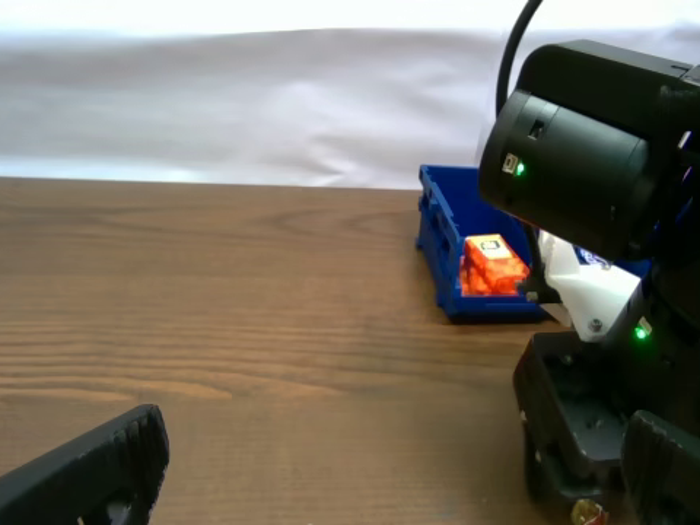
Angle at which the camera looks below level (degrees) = 32
